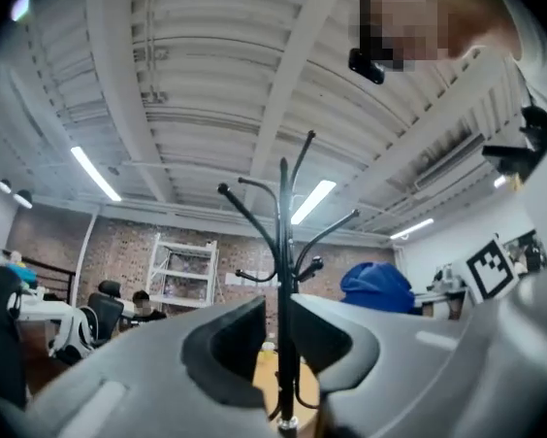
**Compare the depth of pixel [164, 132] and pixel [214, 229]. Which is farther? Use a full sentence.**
Between pixel [214, 229] and pixel [164, 132], the one that lies farther from the camera is pixel [214, 229].

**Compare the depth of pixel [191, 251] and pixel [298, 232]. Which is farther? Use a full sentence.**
Between pixel [298, 232] and pixel [191, 251], the one that lies farther from the camera is pixel [298, 232].

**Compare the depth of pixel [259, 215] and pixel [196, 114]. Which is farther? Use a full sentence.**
Between pixel [196, 114] and pixel [259, 215], the one that lies farther from the camera is pixel [259, 215].

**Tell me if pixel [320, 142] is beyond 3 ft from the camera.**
yes

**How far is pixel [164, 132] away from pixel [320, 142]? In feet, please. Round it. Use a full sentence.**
The straight-line distance between pixel [164, 132] and pixel [320, 142] is 6 ft.

